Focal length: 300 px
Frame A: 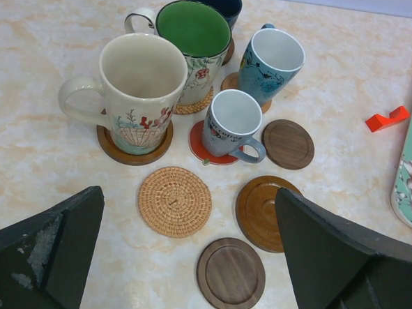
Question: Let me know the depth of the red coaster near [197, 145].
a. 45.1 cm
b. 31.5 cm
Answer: a. 45.1 cm

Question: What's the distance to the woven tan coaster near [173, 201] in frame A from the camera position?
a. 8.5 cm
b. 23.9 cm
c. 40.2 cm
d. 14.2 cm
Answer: c. 40.2 cm

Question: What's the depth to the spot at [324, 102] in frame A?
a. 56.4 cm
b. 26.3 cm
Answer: a. 56.4 cm

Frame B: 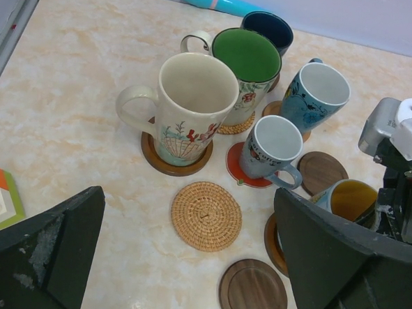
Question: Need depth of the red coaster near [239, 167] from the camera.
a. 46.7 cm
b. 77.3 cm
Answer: a. 46.7 cm

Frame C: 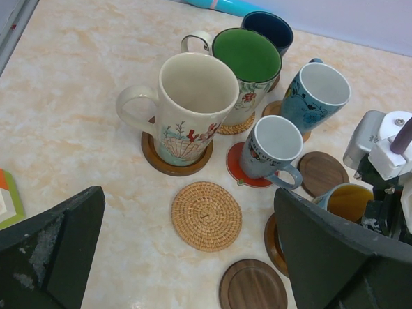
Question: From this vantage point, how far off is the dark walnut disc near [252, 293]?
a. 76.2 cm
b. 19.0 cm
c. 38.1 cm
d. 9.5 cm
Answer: c. 38.1 cm

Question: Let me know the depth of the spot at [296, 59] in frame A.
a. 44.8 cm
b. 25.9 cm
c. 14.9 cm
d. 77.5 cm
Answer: a. 44.8 cm

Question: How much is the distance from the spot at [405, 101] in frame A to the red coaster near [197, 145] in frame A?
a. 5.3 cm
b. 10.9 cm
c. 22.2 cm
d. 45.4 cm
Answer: d. 45.4 cm

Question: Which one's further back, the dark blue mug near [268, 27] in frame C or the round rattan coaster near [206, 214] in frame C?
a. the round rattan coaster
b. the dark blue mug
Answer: b. the dark blue mug

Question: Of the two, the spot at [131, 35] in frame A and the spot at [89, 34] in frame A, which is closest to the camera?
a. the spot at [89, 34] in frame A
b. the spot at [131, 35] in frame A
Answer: b. the spot at [131, 35] in frame A

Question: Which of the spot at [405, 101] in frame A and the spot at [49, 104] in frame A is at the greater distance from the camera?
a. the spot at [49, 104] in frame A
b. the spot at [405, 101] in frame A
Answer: b. the spot at [405, 101] in frame A

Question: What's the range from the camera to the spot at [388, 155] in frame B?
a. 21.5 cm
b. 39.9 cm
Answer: a. 21.5 cm

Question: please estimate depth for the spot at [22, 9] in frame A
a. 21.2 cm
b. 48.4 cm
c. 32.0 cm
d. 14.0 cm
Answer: b. 48.4 cm

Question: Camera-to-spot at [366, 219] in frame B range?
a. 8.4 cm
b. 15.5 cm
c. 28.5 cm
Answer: c. 28.5 cm

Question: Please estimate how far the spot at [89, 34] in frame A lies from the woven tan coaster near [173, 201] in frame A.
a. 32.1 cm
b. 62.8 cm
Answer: a. 32.1 cm

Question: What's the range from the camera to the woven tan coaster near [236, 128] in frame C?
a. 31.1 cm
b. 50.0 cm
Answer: b. 50.0 cm

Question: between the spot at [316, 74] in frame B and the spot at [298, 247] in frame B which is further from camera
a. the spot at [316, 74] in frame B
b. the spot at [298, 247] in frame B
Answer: a. the spot at [316, 74] in frame B

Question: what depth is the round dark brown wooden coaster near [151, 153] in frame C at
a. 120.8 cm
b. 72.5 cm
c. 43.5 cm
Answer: c. 43.5 cm

